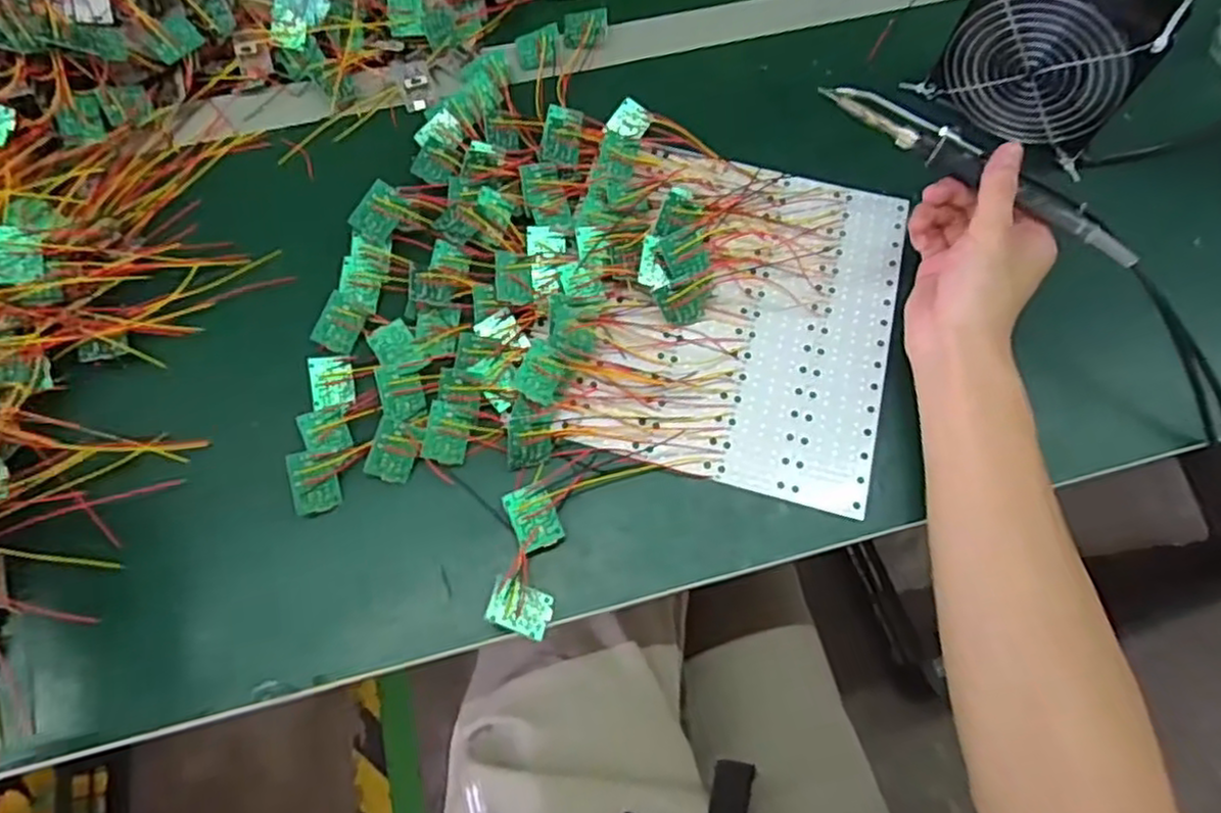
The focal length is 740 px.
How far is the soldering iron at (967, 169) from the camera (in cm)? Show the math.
Edges: (842, 87), (1132, 267)
Actual size across the line of sight: about 21.5 cm
Size in the image = sqrt((1132 - 842)^2 + (267 - 87)^2) = 341 px
Distance from the camera = focal length * actual size / size in the image = 740 * 21.5 / 341 = 46.7 cm
